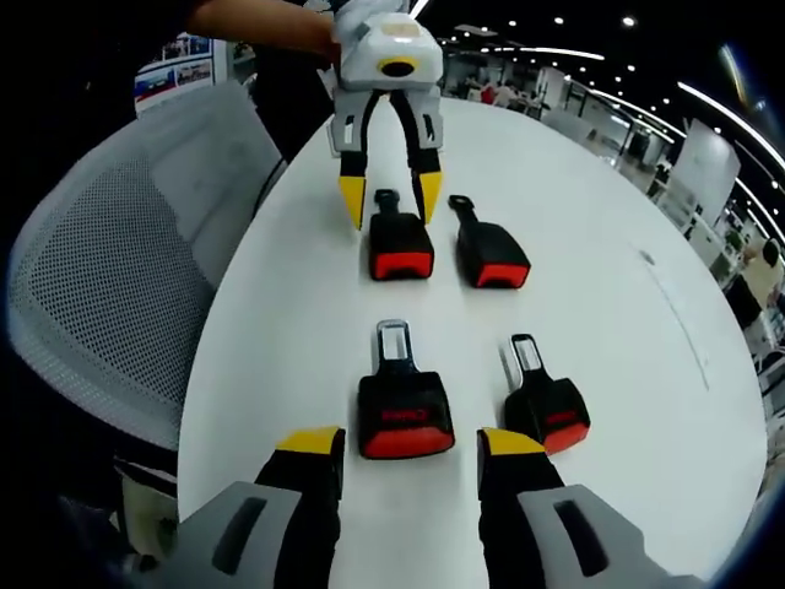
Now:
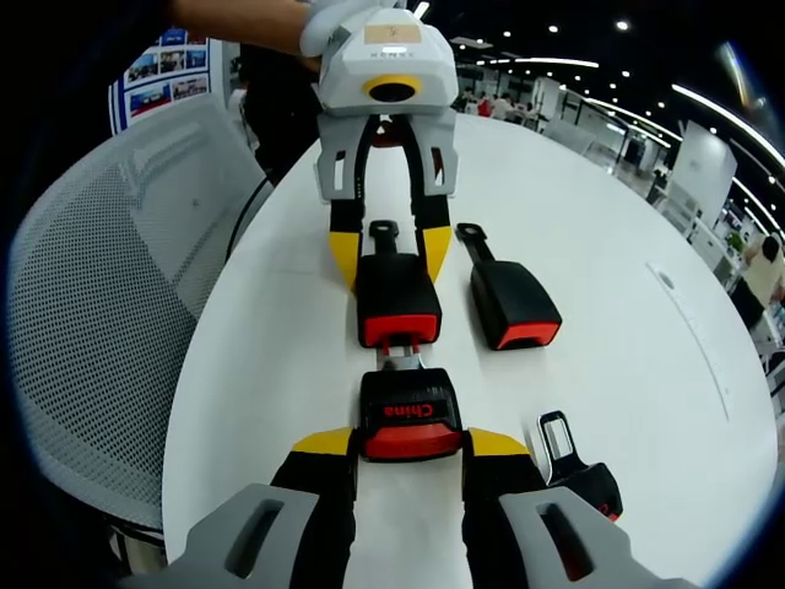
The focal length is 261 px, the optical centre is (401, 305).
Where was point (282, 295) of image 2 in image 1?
[301, 244]
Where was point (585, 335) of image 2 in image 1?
[557, 287]
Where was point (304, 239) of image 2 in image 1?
[318, 203]
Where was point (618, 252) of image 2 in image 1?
[599, 228]
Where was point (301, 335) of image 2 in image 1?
[318, 272]
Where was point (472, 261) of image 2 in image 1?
[460, 222]
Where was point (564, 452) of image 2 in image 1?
[533, 366]
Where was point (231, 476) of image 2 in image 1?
[252, 384]
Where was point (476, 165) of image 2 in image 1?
[471, 147]
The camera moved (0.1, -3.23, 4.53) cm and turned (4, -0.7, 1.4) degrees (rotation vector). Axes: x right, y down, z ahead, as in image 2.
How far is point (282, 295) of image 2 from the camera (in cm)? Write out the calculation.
Same point in image 1: (301, 244)
Lens distortion: too large to triangulate
Depth ≈ 19.5 cm
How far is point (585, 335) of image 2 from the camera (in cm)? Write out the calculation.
Same point in image 1: (557, 287)
Lens distortion: too large to triangulate
Depth ≈ 18.3 cm
